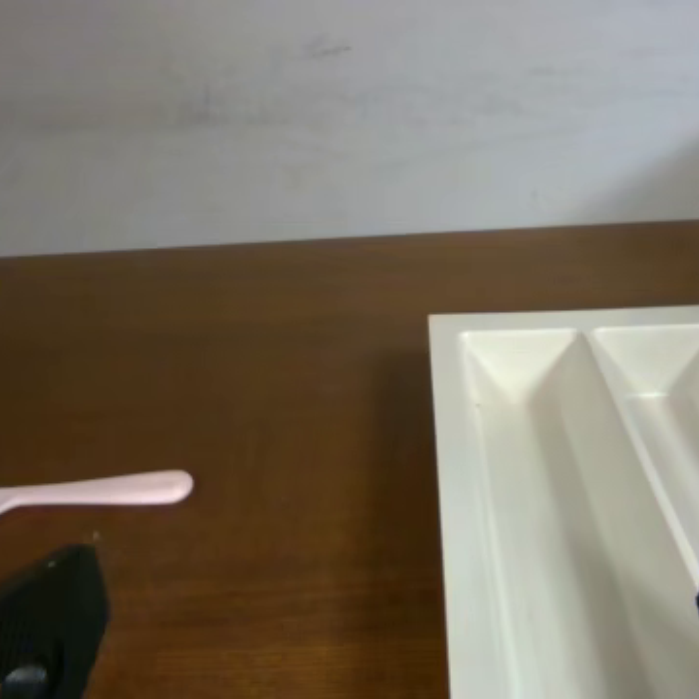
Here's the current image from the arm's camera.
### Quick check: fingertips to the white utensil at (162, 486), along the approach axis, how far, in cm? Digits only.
20.2

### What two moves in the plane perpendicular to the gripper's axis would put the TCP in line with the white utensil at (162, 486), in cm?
13.3 to the left, then 14.3 down

